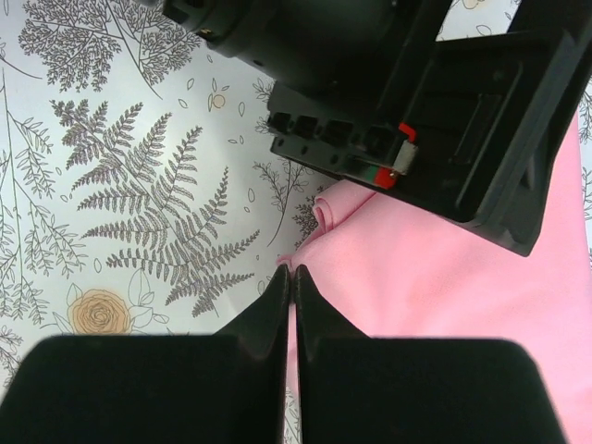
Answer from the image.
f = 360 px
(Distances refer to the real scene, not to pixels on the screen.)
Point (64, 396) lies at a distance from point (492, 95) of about 10 centimeters.
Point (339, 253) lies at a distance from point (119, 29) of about 18 centimeters.
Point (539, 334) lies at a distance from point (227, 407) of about 26 centimeters.
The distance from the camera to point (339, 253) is 19 centimeters.
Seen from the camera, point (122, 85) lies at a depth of 21 centimeters.
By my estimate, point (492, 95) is 9 centimeters from the camera.
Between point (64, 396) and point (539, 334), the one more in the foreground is point (64, 396).
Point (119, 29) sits 21 centimeters from the camera.
